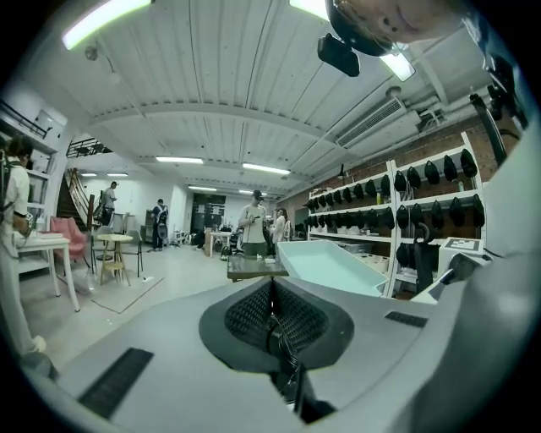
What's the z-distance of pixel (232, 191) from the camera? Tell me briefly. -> Roughly 5.16 metres.
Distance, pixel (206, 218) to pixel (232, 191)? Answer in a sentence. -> My estimate is 1.56 metres.
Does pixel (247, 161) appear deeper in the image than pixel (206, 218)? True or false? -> False.
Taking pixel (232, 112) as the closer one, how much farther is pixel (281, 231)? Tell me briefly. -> Just about 1.37 metres.
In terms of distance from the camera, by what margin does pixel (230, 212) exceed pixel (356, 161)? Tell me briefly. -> About 2.60 metres further away.
